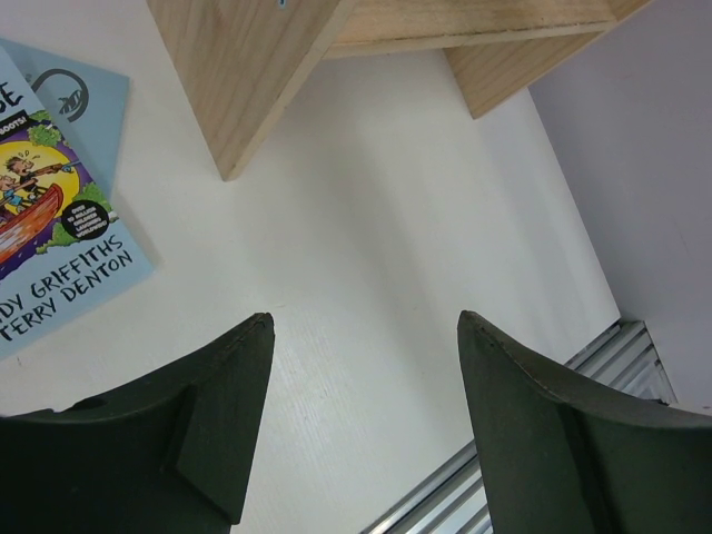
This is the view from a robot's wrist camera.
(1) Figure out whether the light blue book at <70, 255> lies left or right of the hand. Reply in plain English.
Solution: Aligning the TCP with the light blue book at <70, 255> requires a shift to the left.
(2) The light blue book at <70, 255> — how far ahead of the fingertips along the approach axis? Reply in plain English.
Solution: For the fingertips to be even with the light blue book at <70, 255>, the arm must advance 135 mm.
